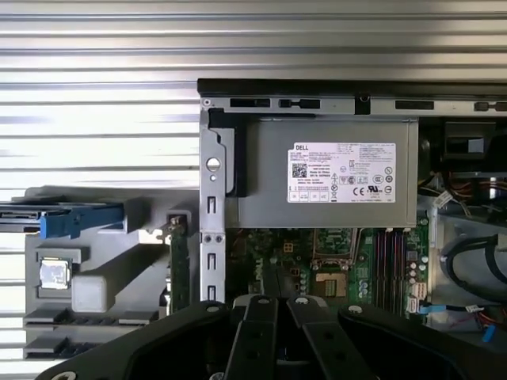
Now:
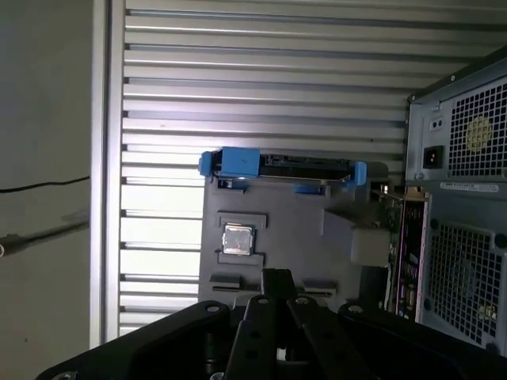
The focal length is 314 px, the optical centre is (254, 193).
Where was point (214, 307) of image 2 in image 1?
on the gripper
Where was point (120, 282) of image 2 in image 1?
out of view
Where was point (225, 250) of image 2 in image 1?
[43, 285]
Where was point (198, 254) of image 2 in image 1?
[24, 288]
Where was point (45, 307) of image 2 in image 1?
out of view
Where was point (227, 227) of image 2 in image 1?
[43, 262]
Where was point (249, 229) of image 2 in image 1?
[65, 263]
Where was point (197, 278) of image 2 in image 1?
[23, 311]
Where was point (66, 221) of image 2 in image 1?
hidden
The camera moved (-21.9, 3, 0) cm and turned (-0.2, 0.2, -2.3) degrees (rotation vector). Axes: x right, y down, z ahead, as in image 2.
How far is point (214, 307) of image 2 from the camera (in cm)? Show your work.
Match in image 1: it moves with the camera, so can't triangulate
Estimated depth: about 11.3 cm
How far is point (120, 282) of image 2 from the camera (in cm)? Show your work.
Match in image 1: out of view, so can't triangulate
Estimated depth: about 38.1 cm
